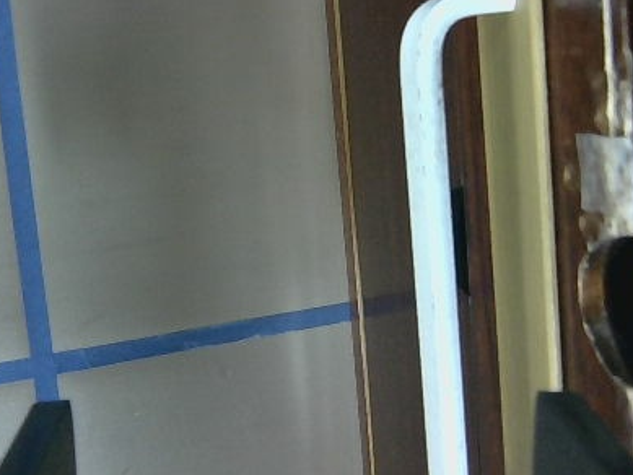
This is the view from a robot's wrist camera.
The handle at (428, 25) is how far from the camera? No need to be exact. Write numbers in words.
twenty-one centimetres
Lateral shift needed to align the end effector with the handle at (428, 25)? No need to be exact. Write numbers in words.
right: four centimetres
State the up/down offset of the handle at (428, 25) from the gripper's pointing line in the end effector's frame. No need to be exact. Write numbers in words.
up: eight centimetres
